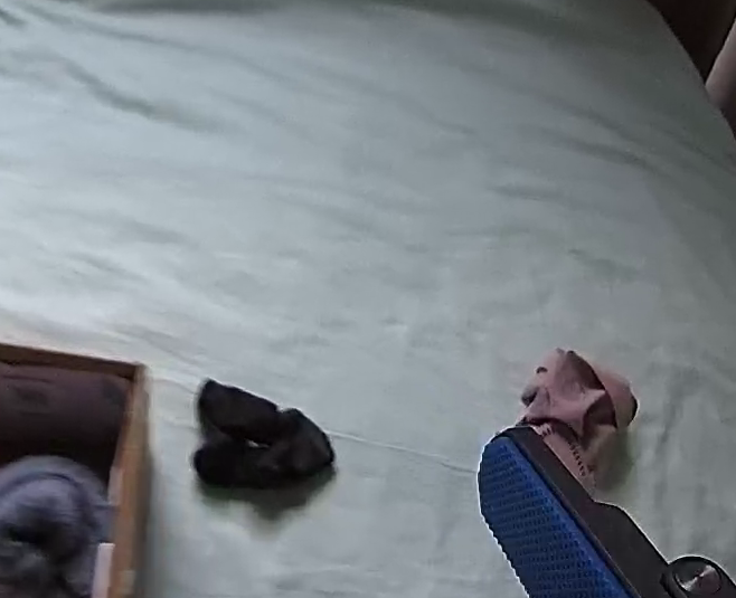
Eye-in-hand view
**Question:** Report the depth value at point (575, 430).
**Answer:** About 15.7 inches.

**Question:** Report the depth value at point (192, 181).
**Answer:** About 19.0 inches.

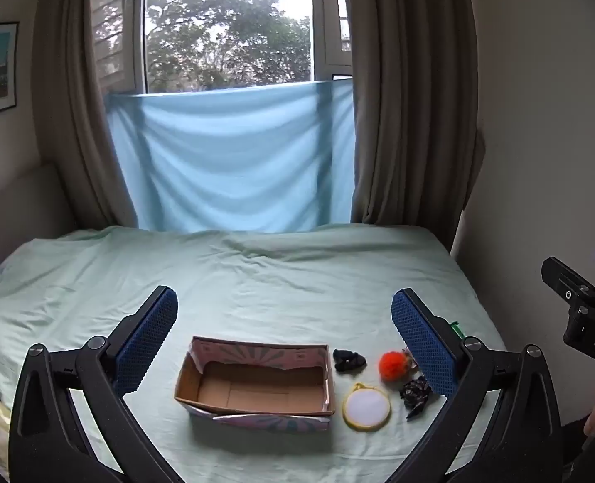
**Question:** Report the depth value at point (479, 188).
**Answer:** About 34.2 inches.

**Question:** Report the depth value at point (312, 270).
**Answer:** About 34.6 inches.

